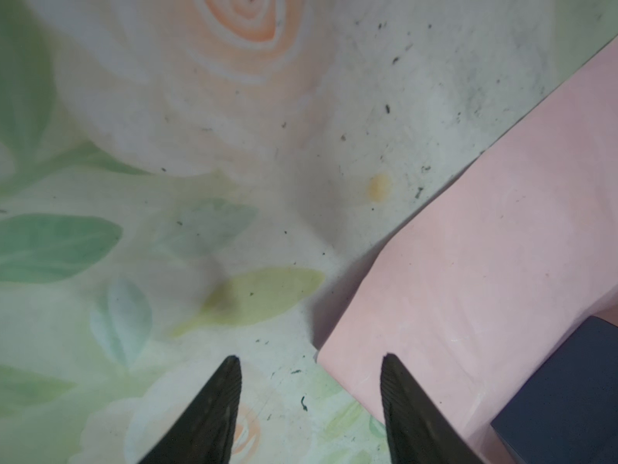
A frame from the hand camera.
Q1. Range to pixel (x=154, y=55), in inches? Roughly is fine. Number only.
A1. 3

Q2. From where the camera is, is pixel (x=11, y=121) the more distant one compared to pixel (x=428, y=309)? Answer yes or no.
A2. No.

Q3. Of pixel (x=445, y=21) and pixel (x=528, y=409), which has the smaller depth?
A3. pixel (x=445, y=21)

Q4. From this vantage point, how far off is pixel (x=32, y=233), in inches? Roughly is fine. Number only.
A4. 3

Q5. How far into the scene is pixel (x=492, y=271), counting from the camera, in inches? Roughly is fine. Number only.
A5. 6

